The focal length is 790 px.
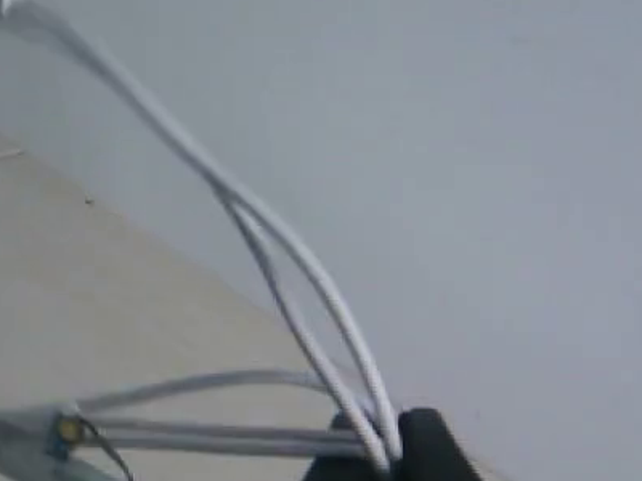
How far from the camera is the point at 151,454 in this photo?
63.7cm

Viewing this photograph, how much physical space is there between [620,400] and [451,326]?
6.00 inches

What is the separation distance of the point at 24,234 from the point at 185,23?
0.27 metres

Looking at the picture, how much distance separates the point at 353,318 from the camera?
2.473 ft

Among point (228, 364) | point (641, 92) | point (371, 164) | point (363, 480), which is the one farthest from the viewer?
point (228, 364)

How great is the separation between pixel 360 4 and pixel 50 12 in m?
0.38

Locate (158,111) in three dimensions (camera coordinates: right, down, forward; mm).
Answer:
(-159, -127, 793)

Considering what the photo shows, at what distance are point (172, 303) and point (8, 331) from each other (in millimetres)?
155

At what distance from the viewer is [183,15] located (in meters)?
0.75

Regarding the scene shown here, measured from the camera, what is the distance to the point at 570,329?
0.63 metres

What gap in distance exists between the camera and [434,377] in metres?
0.72

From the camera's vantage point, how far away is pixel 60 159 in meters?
0.92

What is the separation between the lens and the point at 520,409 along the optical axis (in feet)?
2.23

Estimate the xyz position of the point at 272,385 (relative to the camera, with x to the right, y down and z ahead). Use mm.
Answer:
(-46, 136, 745)

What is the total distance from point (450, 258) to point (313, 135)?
0.544 ft

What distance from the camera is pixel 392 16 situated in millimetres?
632

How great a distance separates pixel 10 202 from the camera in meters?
0.86

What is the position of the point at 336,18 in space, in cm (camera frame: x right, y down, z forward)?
(1.3, -18.5, 66.1)

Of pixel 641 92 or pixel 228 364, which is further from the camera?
pixel 228 364

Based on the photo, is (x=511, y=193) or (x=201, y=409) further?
(x=201, y=409)

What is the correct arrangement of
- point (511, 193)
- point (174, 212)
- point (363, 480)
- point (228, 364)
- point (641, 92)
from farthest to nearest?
1. point (174, 212)
2. point (228, 364)
3. point (511, 193)
4. point (641, 92)
5. point (363, 480)

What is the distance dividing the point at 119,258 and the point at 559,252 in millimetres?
454

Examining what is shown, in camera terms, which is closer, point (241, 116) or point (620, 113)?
point (620, 113)
